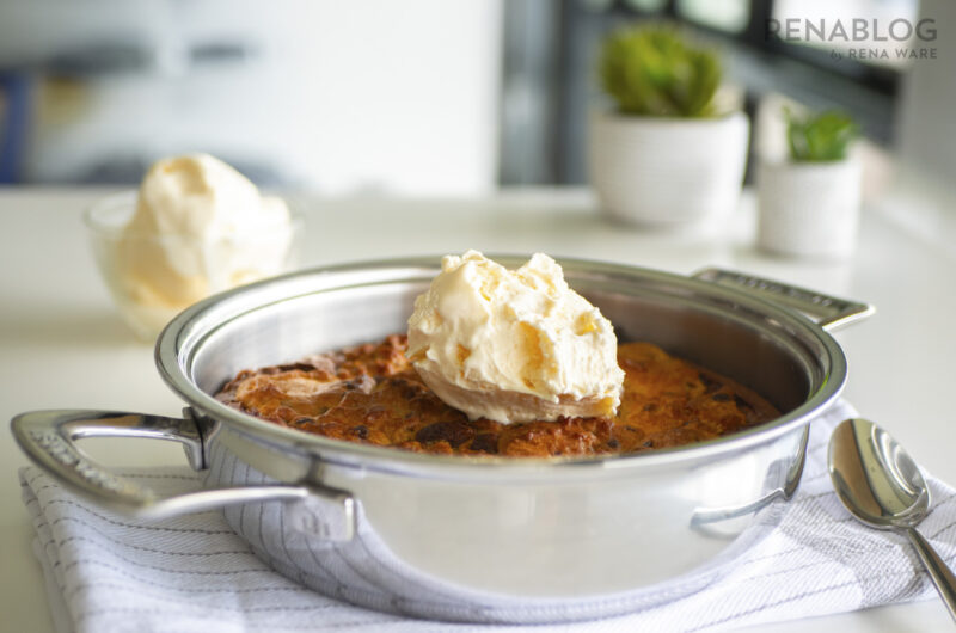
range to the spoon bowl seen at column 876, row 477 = 65 centimetres
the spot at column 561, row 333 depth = 60 centimetres
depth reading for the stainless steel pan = 52 centimetres
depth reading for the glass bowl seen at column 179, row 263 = 82 centimetres
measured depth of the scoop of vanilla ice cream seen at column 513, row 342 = 60 centimetres
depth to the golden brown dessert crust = 61 centimetres
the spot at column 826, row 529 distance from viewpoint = 63 centimetres
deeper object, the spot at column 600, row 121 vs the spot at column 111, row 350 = The spot at column 600, row 121
